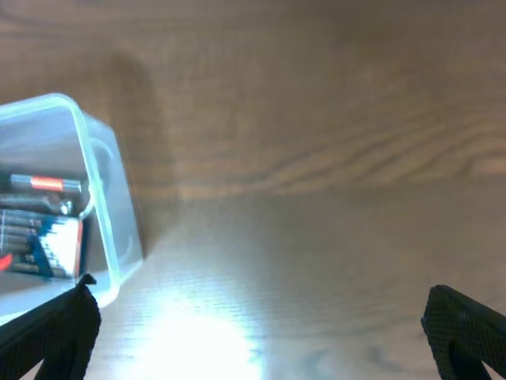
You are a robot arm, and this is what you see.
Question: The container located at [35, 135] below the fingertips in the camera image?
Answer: no

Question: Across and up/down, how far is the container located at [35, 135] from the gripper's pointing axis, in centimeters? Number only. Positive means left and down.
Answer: [+25.7, +3.5]

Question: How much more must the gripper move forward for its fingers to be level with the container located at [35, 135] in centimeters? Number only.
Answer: 30.4

